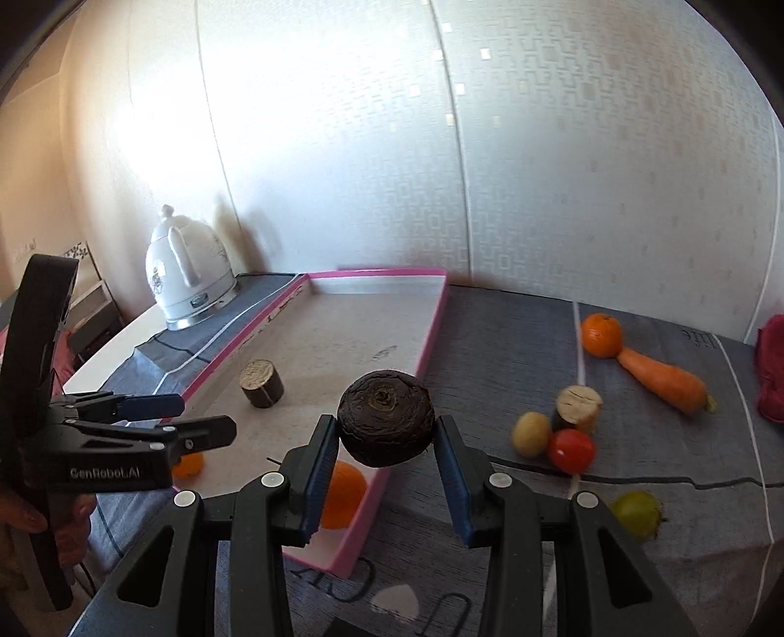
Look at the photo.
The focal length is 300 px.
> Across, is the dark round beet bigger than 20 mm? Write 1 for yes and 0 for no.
1
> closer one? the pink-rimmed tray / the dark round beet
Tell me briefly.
Should be the dark round beet.
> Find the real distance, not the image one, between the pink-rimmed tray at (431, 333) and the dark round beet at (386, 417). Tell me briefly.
That's roughly 141 mm.
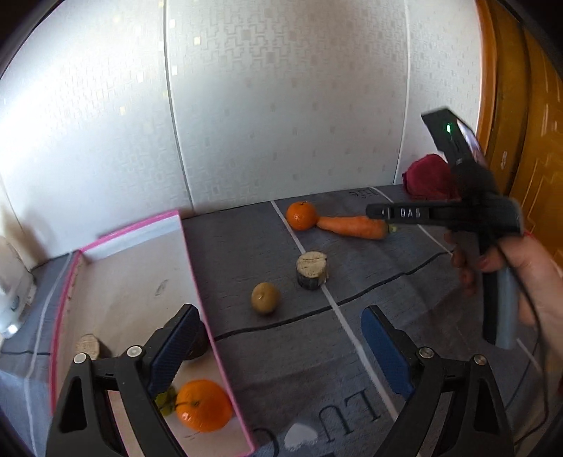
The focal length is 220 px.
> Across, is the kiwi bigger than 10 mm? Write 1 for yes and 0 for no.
1
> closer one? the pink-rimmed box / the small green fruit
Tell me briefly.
Should be the small green fruit.
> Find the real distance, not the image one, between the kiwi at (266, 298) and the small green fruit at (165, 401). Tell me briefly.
That's roughly 120 mm.
